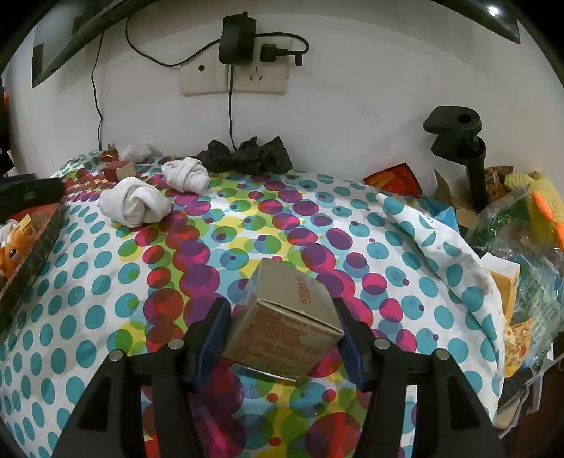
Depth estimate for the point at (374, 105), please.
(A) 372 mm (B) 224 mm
(B)
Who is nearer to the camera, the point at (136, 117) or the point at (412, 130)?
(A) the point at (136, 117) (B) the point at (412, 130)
(B)
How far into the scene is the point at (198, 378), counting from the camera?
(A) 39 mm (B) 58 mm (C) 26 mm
(B)
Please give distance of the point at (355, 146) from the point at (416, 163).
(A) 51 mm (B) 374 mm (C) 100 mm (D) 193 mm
(C)
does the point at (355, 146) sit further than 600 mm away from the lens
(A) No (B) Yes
(A)
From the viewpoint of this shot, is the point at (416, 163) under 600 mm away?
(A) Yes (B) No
(A)
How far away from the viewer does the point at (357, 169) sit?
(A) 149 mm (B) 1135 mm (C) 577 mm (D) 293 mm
(D)
